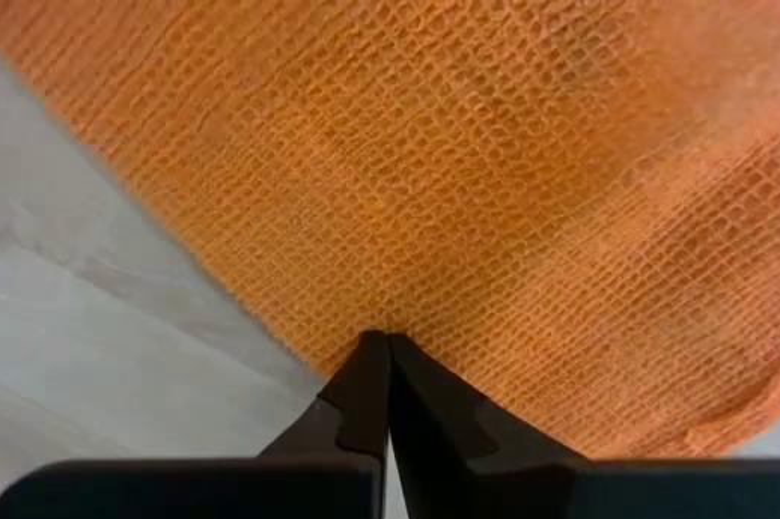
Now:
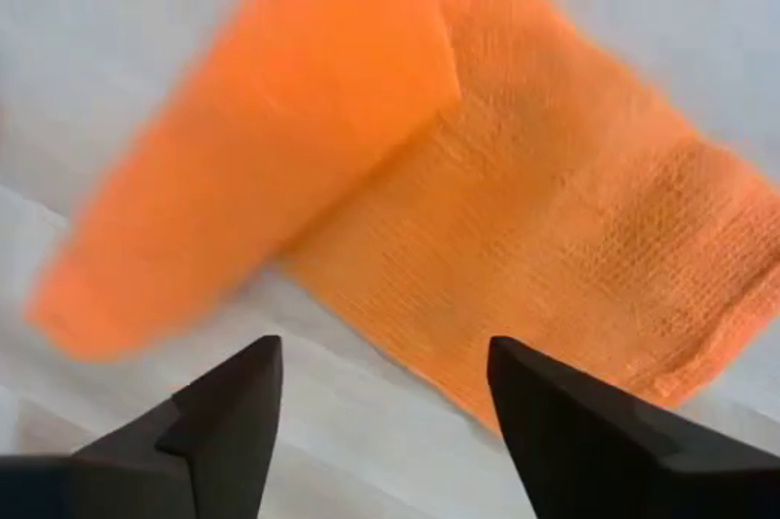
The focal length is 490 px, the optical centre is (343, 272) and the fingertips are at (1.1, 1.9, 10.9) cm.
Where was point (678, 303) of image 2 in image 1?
[734, 337]
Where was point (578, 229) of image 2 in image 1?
[623, 236]
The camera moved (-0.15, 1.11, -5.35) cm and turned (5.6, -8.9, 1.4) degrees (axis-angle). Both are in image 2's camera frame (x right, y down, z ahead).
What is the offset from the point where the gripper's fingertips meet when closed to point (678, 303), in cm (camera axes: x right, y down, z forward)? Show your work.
Same point in image 1: (734, 337)
Lens distortion: small
Without the rotation = (734, 337) rotated by (-5.6, 8.9, -1.4) degrees = (890, 389)
Disparity in x = 890 - 678 = 212 px
Pixels from centre = 890 - 343 = 547 px
Depth = (focal length * move right - pixels from centre * move ahead) / disparity = (490 * (-0.15) - 547 * (-5.35)) / 212 = (-73.5 - (-2926.45)) / 212 = 2852.95 / 212 = 13.5 cm
Right of the camera = (x - centre x) * depth / focal length = (678 - 343) * 13.5 / 490 = 9.2 cm
Down from the camera = (y - centre y) * depth / focal length = (303 - 272) * 13.5 / 490 = 0.9 cm
Offset = (right, down, depth) - fingertips = (9.2, 0.9, 13.5) - (1.1, 1.9, 10.9) = (8.1, -1.0, 2.6) cm
Between the fingers? no
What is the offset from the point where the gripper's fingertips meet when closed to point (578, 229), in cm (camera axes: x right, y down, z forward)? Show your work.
Same point in image 1: (623, 236)
Lens distortion: small
Without the rotation = (623, 236) rotated by (-5.6, 8.9, -1.4) degrees = (733, 274)
Disparity in x = 733 - 578 = 155 px
Pixels from centre = 733 - 343 = 390 px
Depth = (focal length * move right - pixels from centre * move ahead) / disparity = (490 * (-0.15) - 390 * (-5.35)) / 155 = (-73.5 - (-2086.5)) / 155 = 2013 / 155 = 13.0 cm
Right of the camera = (x - centre x) * depth / focal length = (578 - 343) * 13.0 / 490 = 6.2 cm
Down from the camera = (y - centre y) * depth / focal length = (229 - 272) * 13.0 / 490 = -1.1 cm
Offset = (right, down, depth) - fingertips = (6.2, -1.1, 13.0) - (1.1, 1.9, 10.9) = (5.1, -3.0, 2.1) cm
Between the fingers? no
